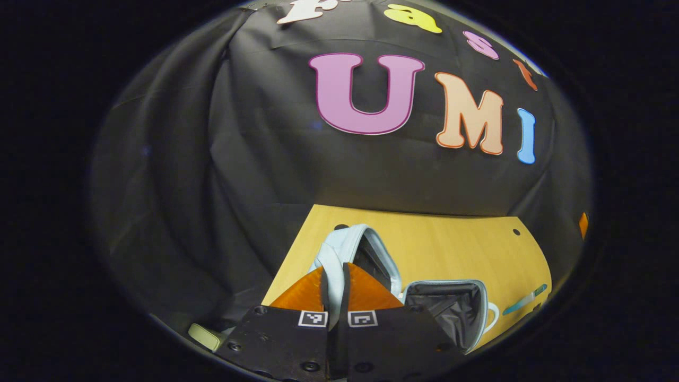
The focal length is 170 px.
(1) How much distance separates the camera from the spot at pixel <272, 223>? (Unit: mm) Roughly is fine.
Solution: 753 mm
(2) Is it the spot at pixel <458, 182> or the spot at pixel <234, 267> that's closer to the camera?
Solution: the spot at pixel <458, 182>
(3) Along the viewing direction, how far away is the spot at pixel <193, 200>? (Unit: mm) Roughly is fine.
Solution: 450 mm
